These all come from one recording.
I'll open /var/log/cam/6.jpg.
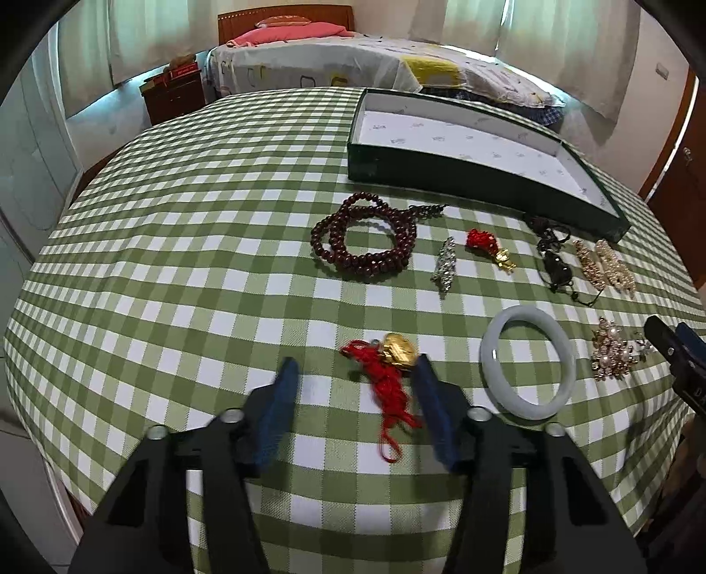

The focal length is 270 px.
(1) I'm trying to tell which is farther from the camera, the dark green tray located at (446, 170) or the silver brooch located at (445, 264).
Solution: the dark green tray
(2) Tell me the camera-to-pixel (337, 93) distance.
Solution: 0.377 metres
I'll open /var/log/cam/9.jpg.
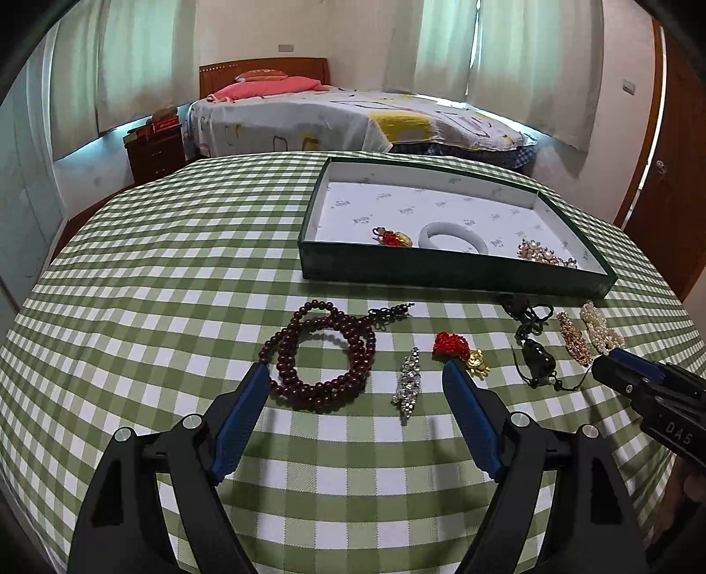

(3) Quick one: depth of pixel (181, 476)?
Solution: 0.046 metres
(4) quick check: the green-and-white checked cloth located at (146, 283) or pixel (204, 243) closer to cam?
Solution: the green-and-white checked cloth located at (146, 283)
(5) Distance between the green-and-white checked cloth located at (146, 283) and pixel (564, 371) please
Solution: 0.355 metres
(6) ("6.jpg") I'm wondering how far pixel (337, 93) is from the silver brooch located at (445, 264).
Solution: 0.410 metres
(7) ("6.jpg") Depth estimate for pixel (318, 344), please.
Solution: 0.134 metres
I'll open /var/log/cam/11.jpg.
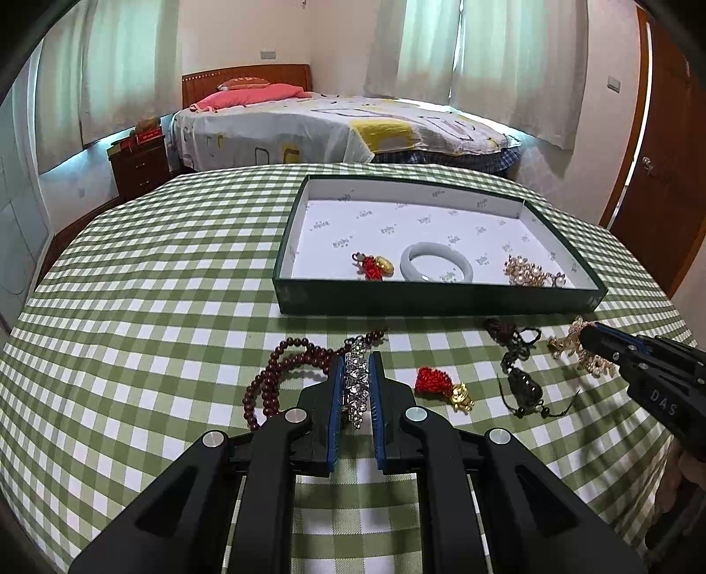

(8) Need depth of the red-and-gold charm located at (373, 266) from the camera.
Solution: 0.227 metres
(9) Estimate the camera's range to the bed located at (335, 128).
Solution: 0.552 metres
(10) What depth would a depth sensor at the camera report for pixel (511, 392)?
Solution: 0.156 metres
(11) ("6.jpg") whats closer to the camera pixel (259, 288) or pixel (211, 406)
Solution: pixel (211, 406)
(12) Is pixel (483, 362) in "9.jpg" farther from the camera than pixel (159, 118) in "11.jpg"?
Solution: no
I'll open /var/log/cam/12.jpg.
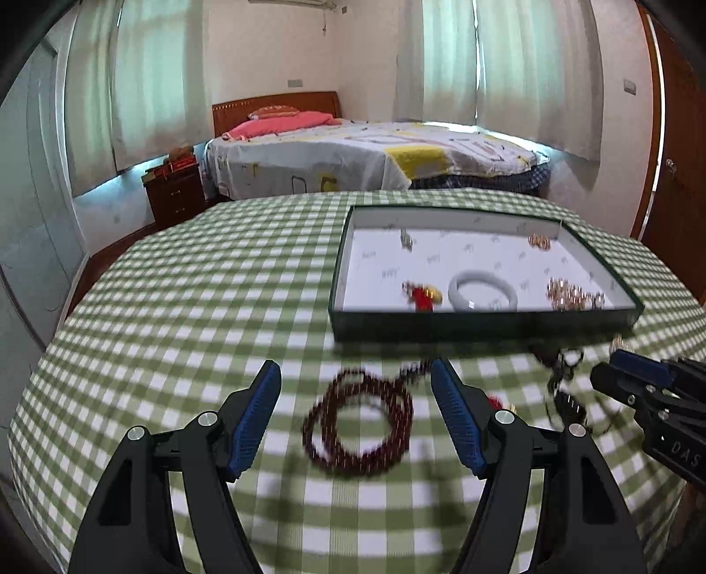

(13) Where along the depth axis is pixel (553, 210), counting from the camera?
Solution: 0.511 metres
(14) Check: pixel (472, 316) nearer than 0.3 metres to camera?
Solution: yes
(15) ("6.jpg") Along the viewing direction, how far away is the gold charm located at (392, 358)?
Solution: 0.125 metres
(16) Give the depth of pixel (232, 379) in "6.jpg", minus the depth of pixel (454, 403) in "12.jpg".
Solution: 0.034 metres
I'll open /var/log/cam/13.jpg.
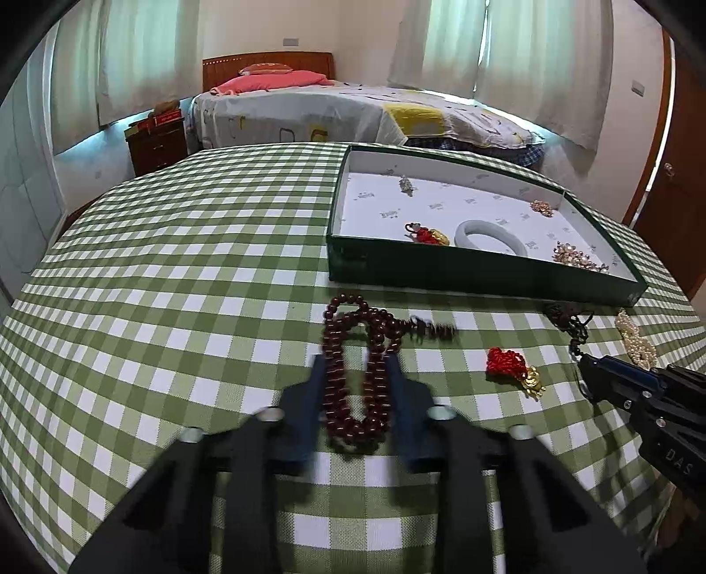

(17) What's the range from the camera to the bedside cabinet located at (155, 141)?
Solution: 1.273 metres
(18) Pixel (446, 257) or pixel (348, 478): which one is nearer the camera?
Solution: pixel (348, 478)
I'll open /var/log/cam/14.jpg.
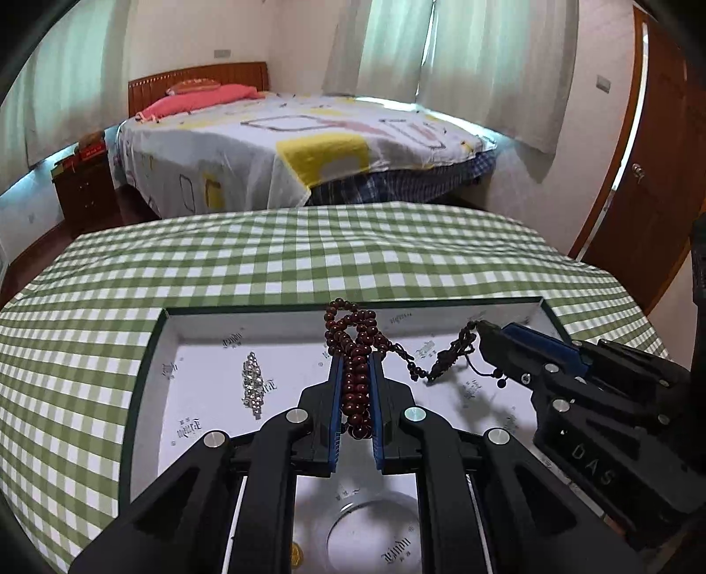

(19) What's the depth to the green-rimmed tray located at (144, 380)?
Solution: 0.123 metres
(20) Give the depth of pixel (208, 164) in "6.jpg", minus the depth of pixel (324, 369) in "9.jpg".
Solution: 0.079 metres
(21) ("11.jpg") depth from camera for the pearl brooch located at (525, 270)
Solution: 0.237 metres
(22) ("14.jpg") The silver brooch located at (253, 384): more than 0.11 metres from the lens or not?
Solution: yes
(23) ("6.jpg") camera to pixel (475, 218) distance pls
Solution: 0.197 metres
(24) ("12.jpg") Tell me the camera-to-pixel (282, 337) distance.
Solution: 0.212 metres
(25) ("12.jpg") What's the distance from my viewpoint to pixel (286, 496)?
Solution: 0.114 metres
